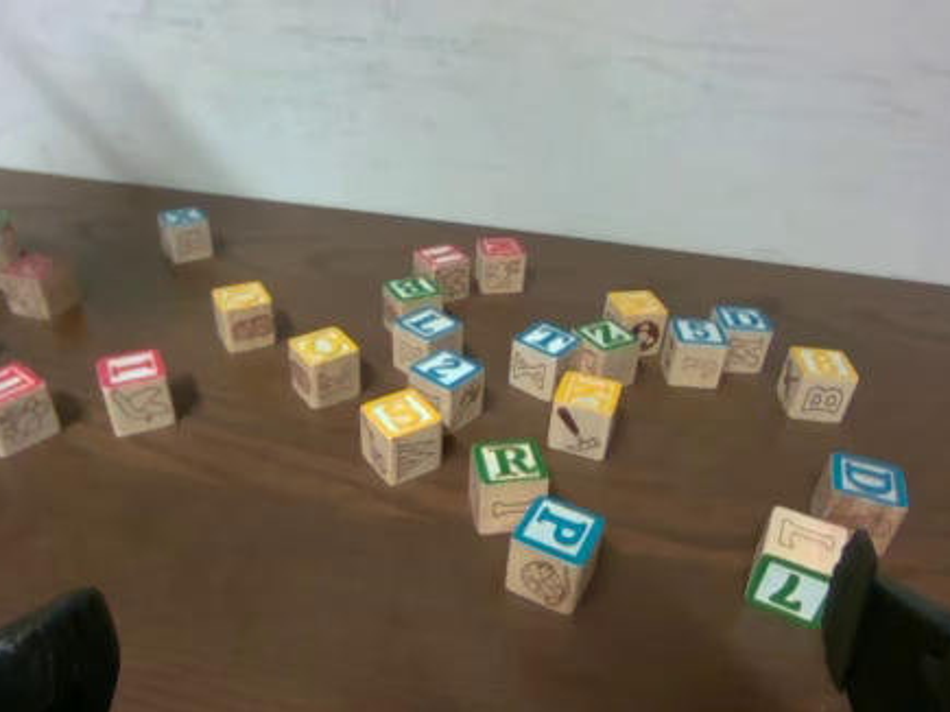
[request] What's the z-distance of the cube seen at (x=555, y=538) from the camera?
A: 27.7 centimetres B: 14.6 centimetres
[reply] A: 27.7 centimetres
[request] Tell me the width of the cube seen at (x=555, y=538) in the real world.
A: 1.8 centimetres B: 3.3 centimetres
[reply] B: 3.3 centimetres
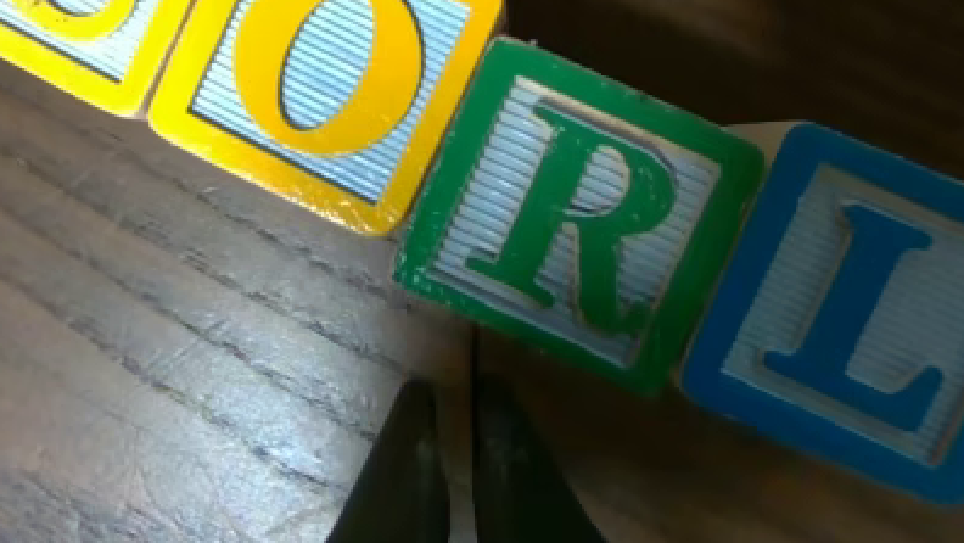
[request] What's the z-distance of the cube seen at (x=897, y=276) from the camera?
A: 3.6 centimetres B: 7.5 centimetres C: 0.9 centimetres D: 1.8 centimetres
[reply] B: 7.5 centimetres
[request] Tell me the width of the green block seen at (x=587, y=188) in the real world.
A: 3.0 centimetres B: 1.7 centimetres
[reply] A: 3.0 centimetres
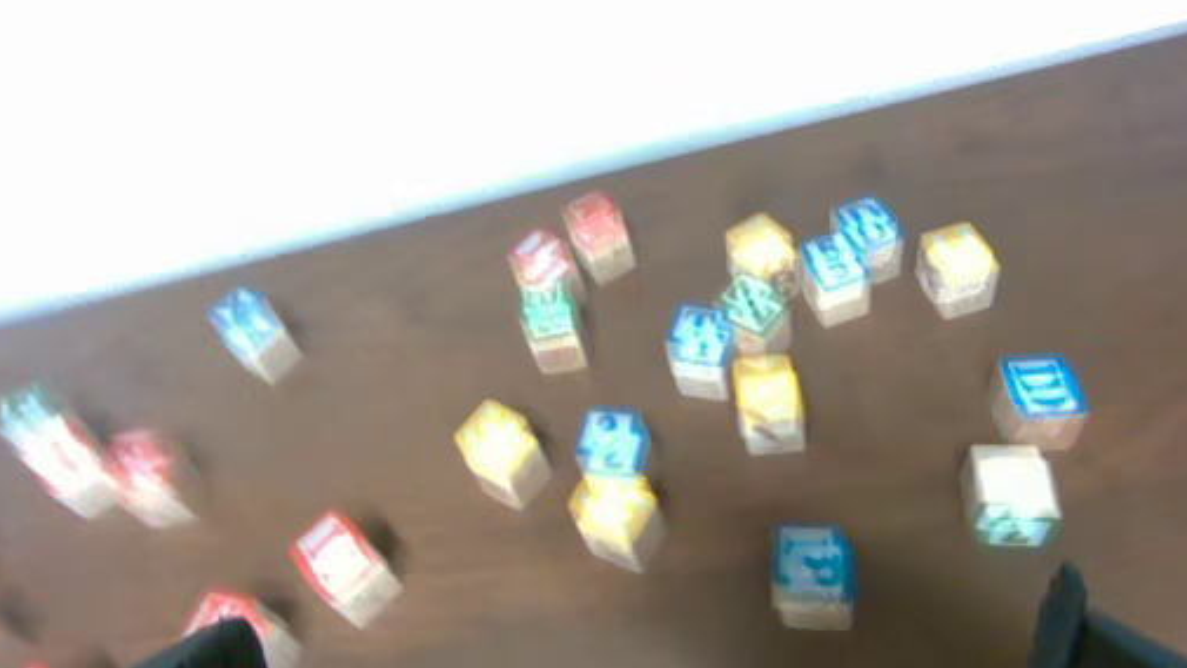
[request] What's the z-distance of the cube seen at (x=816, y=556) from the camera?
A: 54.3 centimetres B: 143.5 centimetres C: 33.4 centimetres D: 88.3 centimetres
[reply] C: 33.4 centimetres
